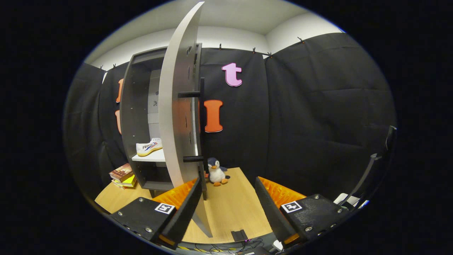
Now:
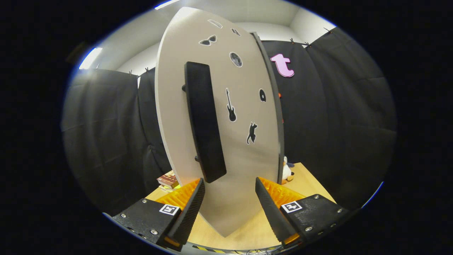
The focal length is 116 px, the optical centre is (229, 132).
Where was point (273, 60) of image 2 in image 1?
[224, 68]
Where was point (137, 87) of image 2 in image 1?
[101, 82]
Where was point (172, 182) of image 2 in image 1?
[120, 176]
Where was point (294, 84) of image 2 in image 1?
[239, 93]
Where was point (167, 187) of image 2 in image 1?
[117, 181]
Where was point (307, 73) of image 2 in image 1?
[256, 84]
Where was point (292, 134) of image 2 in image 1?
[229, 140]
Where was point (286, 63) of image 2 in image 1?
[237, 72]
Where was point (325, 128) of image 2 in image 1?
[265, 136]
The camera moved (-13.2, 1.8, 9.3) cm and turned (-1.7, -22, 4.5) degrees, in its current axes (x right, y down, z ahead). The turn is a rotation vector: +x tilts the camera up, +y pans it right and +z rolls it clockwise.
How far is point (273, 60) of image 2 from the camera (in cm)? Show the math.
Same point in image 1: (224, 68)
Lens distortion: too large to triangulate
Estimated depth ≈ 77.3 cm
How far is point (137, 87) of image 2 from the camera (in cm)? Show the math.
Same point in image 1: (101, 82)
Lens distortion: too large to triangulate
Estimated depth ≈ 87.2 cm
